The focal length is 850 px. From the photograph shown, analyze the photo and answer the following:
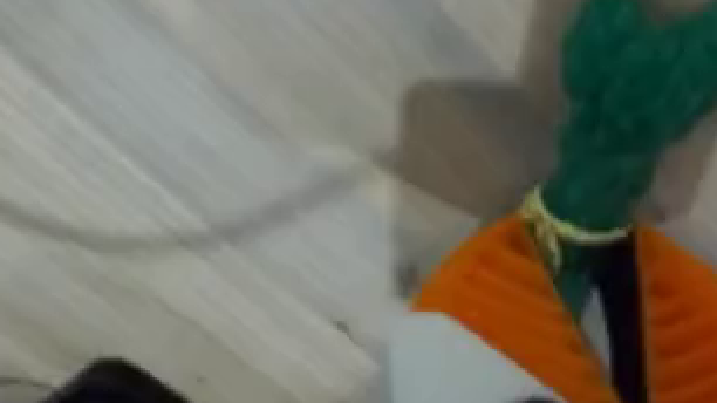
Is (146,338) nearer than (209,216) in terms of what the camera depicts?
No

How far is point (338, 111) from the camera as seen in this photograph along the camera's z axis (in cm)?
20.1

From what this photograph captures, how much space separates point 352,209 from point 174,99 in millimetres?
52

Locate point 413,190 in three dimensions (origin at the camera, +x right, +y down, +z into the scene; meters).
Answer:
(0.014, -0.003, 0.212)

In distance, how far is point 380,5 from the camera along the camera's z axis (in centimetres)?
18.6

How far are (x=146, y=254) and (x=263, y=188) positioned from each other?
0.139 ft

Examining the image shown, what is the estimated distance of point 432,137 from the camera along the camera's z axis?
0.202 meters

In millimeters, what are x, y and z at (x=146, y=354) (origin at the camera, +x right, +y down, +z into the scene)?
(-64, 47, 258)

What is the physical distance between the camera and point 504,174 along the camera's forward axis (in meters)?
0.206

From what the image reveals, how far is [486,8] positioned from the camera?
183 mm

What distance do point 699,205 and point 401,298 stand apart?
0.079 meters

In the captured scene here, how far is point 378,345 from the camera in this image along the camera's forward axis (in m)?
0.242

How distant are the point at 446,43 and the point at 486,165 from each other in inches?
1.29

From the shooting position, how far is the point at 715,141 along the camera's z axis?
0.194 meters

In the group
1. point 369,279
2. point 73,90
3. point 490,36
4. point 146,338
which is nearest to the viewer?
point 490,36

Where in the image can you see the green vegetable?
(626, 92)

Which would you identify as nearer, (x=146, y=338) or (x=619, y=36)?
(x=619, y=36)

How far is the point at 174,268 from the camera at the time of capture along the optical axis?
23.6cm
